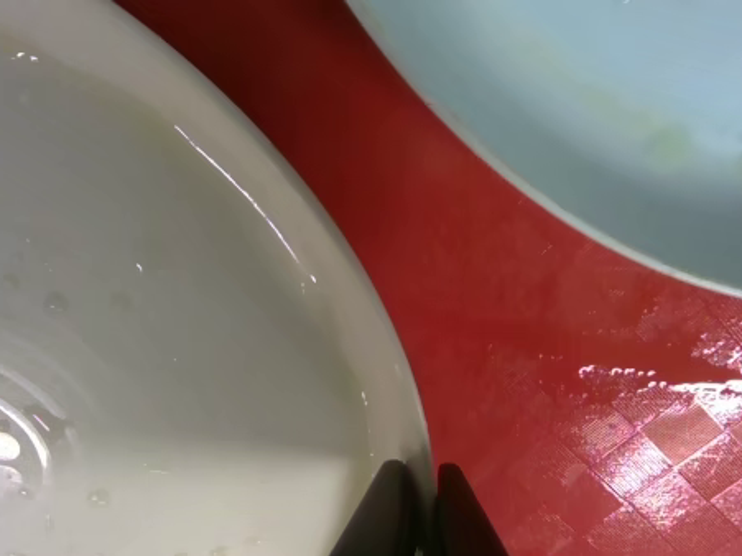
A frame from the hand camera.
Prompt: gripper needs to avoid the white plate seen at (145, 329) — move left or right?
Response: right

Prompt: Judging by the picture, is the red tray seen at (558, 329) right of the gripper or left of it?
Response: right

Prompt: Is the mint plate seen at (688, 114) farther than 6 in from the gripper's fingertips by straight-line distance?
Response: no

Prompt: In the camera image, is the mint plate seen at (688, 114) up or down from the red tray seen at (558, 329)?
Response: up

